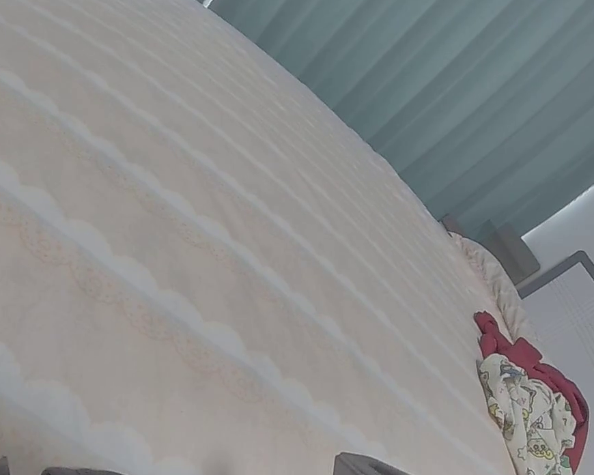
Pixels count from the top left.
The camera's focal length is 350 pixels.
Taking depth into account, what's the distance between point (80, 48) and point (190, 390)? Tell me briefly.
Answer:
About 313 mm.
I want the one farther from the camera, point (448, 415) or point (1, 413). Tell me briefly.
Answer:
Point (448, 415) lies farther out.
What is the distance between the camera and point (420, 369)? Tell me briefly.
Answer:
Approximately 374 mm.
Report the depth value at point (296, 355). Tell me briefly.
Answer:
220 mm.
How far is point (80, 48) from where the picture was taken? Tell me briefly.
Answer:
Close to 268 mm.
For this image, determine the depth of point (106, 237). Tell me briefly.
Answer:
About 158 mm.
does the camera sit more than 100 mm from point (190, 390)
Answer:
yes
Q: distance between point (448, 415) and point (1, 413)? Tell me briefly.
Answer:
Somewhere around 419 mm.
